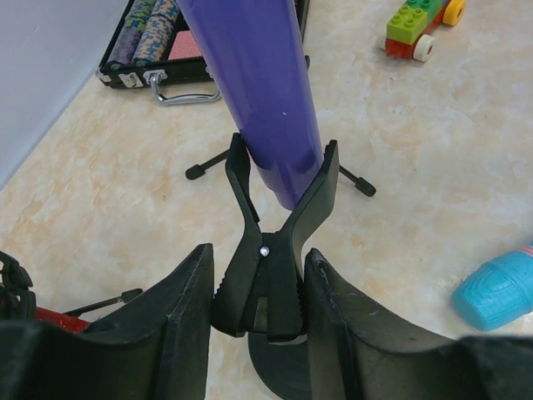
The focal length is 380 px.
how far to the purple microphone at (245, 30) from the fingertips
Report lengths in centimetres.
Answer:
8.2cm
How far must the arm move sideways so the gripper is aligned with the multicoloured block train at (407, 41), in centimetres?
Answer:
Right: 16.6cm
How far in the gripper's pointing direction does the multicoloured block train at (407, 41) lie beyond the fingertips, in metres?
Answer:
0.331m
